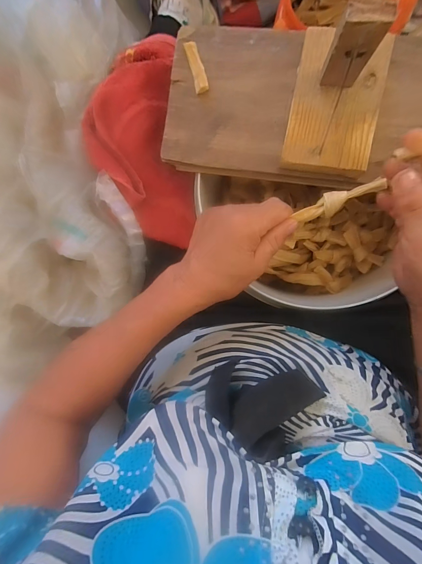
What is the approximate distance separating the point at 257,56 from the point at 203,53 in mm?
63

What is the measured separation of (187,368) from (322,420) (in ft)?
0.45

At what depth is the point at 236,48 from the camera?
1.133 feet

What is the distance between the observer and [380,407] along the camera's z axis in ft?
0.88

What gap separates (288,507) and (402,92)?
0.39 metres

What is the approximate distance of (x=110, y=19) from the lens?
45.2cm

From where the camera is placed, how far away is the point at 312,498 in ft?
0.57

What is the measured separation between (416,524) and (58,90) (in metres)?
0.53

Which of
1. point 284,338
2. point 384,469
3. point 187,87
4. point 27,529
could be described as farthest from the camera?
point 187,87

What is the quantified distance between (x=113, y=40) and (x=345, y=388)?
57.1 cm

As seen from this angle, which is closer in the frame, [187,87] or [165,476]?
[165,476]

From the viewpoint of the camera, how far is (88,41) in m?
0.41

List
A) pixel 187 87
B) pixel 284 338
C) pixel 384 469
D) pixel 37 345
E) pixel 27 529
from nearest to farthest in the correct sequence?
pixel 27 529, pixel 384 469, pixel 284 338, pixel 187 87, pixel 37 345

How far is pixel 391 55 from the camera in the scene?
0.30 m

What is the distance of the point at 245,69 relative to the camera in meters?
0.34

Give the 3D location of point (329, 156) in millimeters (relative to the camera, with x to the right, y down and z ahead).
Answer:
(125, -132, 315)

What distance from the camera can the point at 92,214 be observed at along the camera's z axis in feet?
1.27

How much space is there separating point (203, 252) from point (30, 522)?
8.30 inches

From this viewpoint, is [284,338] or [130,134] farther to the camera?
[130,134]

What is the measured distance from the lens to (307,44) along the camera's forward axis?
1.032ft

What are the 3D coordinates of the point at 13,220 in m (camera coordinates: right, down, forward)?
(-0.237, -0.073, 0.359)

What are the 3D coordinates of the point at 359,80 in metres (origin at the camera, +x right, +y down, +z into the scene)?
(0.153, -0.207, 0.308)

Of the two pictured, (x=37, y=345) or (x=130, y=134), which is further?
(x=37, y=345)
